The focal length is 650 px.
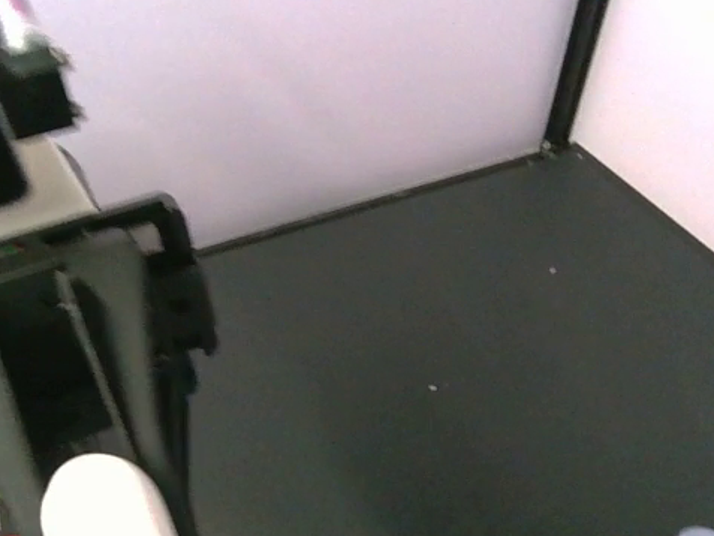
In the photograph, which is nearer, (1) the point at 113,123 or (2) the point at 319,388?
(2) the point at 319,388

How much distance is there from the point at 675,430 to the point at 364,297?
33.4cm

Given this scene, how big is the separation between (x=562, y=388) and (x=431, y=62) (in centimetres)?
43.3

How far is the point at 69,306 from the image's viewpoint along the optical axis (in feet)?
0.557

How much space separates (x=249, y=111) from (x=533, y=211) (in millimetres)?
373

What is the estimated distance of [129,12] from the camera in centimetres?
61.9

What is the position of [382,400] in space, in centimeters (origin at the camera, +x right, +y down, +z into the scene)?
(2.4, 12.7, 61.6)

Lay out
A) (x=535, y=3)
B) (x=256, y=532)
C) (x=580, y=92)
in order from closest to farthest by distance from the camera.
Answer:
(x=256, y=532)
(x=535, y=3)
(x=580, y=92)

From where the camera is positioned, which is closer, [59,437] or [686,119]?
[59,437]

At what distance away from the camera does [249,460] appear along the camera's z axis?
566mm

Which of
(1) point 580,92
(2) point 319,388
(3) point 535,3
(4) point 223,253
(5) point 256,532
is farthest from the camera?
(1) point 580,92

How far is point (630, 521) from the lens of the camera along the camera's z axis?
1.744 ft

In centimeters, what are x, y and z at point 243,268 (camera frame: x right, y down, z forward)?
(-13.1, 0.2, 74.7)

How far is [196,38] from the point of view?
2.177 ft

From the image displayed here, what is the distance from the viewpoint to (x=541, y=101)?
95.3 centimetres

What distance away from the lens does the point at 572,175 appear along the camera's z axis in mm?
892

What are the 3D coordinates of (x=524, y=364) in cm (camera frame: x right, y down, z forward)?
(16.9, 9.8, 65.0)

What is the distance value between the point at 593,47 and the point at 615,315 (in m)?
0.394

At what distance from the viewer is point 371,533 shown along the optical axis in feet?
1.704

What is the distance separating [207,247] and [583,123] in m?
0.566

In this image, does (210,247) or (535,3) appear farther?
(535,3)

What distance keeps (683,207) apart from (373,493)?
55.4cm

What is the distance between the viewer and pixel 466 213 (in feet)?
2.718
